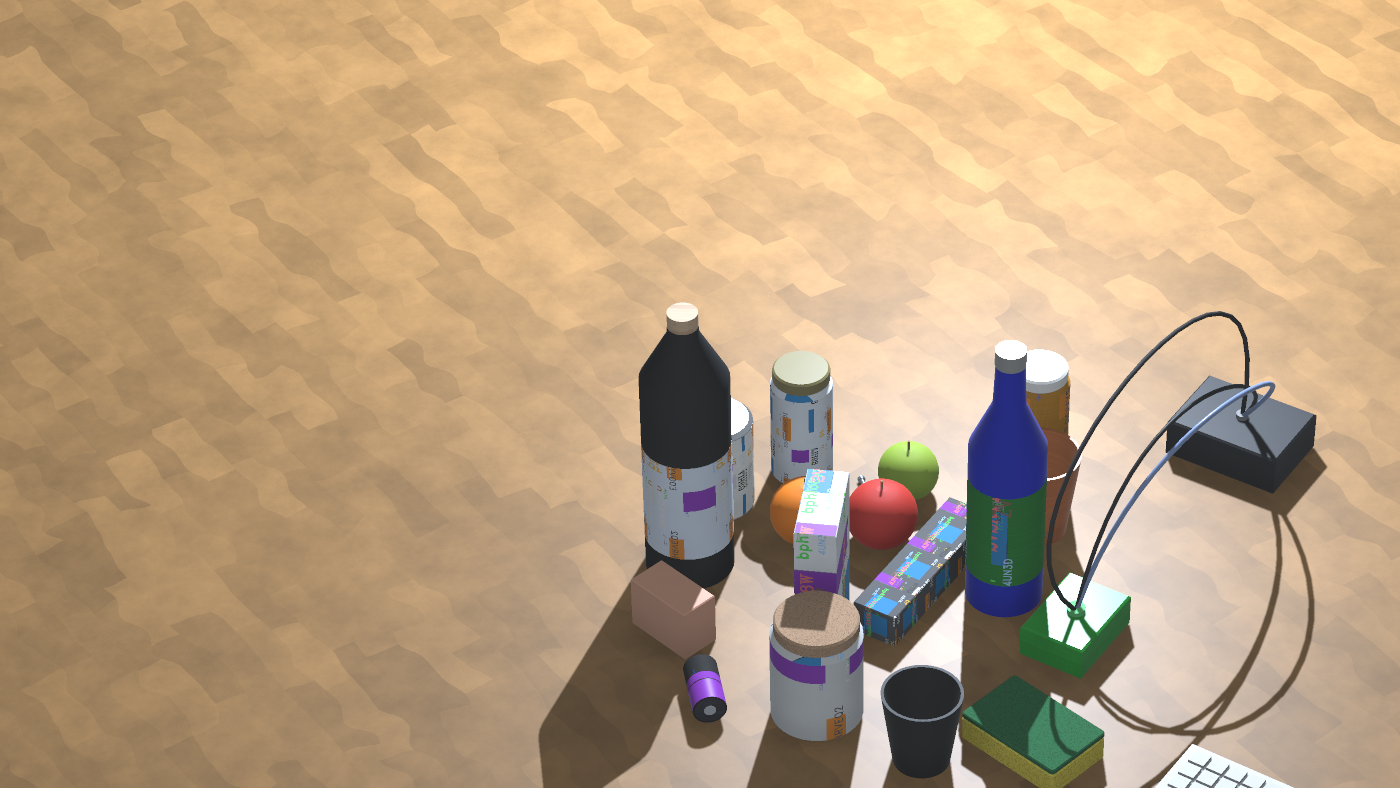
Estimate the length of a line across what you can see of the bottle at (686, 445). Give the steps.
Real span ≈ 8.7 cm
Endpoints: (641, 447), (731, 444)
Span in pixels = sqrt((731 - 641)^2 + (447 - 444)^2) = 90 px
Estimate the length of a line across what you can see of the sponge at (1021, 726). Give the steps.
Real span ≈ 12.1 cm
Endpoints: (980, 700), (1086, 769)
Span in pixels = sqrt((1086 - 980)^2 + (769 - 700)^2) = 126 px
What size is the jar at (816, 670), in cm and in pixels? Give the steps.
Real span ≈ 14.1 cm
Endpoints: (816, 591), (816, 740)
Span in pixels = 740 - 591 = 149 px
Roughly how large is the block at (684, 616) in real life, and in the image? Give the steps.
Real span ≈ 10.0 cm
Endpoints: (631, 579), (715, 638)
Span in pixels = sqrt((715 - 631)^2 + (638 - 579)^2) = 103 px
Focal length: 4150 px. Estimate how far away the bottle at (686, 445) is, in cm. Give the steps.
Distance from the camera = focal length * real span / span in pixels = 4150 * 8.7 / 90 = 401.2 cm
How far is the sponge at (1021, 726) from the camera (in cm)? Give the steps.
Distance from the camera = focal length * real span / span in pixels = 4150 * 12.1 / 126 = 398.5 cm
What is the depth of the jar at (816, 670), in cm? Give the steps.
Distance from the camera = focal length * real span / span in pixels = 4150 * 14.1 / 149 = 392.7 cm
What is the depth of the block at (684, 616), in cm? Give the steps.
Distance from the camera = focal length * real span / span in pixels = 4150 * 10.0 / 103 = 402.9 cm
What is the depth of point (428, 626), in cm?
405.0
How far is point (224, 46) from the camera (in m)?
4.85
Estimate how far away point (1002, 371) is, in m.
3.88
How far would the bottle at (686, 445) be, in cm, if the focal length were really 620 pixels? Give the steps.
Distance from the camera = focal length * real span / span in pixels = 620 * 8.7 / 90 = 59.9 cm
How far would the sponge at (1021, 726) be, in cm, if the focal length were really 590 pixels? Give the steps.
Distance from the camera = focal length * real span / span in pixels = 590 * 12.1 / 126 = 56.7 cm
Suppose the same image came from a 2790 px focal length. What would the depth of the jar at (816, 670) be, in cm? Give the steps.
Distance from the camera = focal length * real span / span in pixels = 2790 * 14.1 / 149 = 264.0 cm
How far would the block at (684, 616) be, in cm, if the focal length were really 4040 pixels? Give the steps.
Distance from the camera = focal length * real span / span in pixels = 4040 * 10.0 / 103 = 392.2 cm
